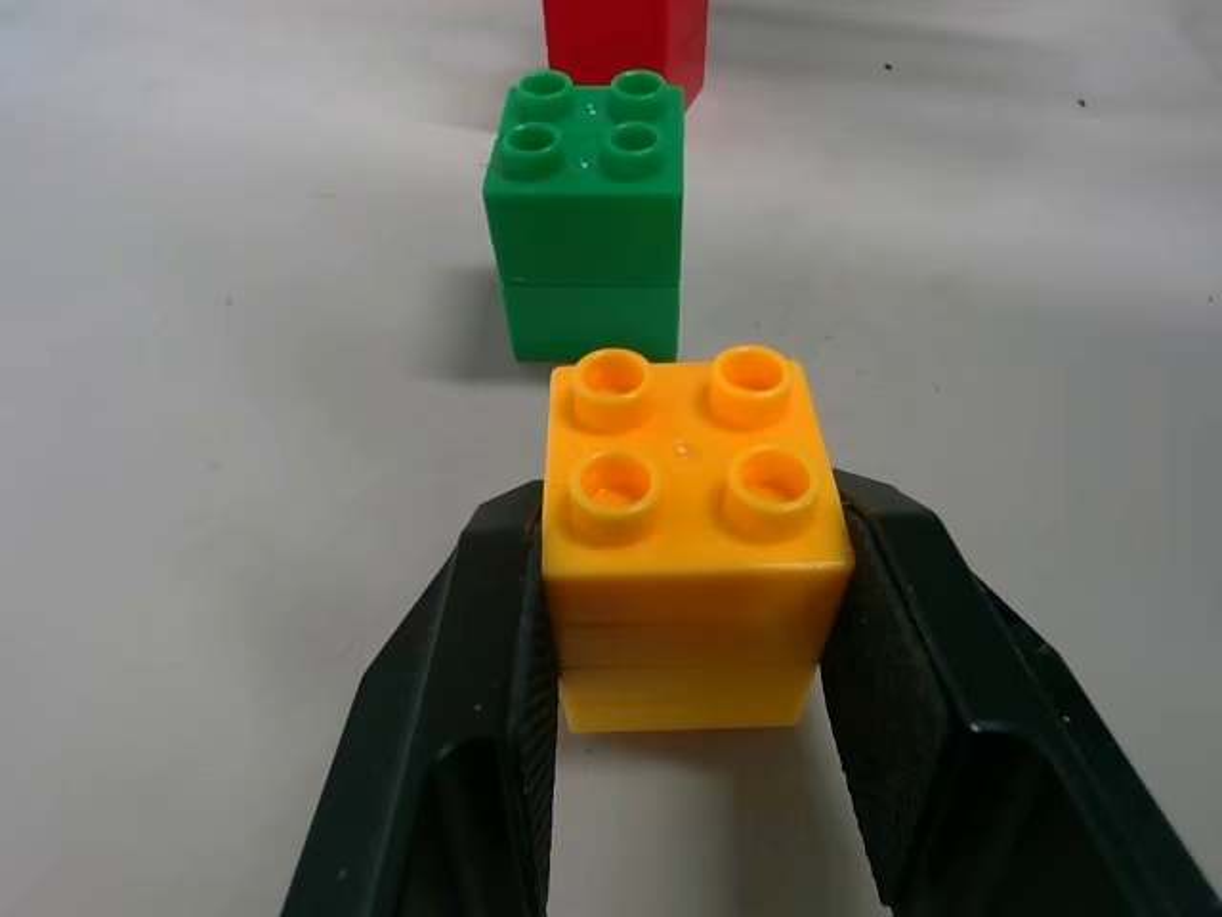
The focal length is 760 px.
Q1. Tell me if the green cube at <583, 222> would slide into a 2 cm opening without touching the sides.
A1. no

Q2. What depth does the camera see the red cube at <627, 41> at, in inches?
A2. 6.4 in

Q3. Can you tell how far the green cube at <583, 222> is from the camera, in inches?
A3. 4.6 in

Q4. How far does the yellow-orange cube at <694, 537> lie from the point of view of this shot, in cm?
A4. 7.6 cm

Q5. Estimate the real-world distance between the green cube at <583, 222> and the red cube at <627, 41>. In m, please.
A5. 0.070 m

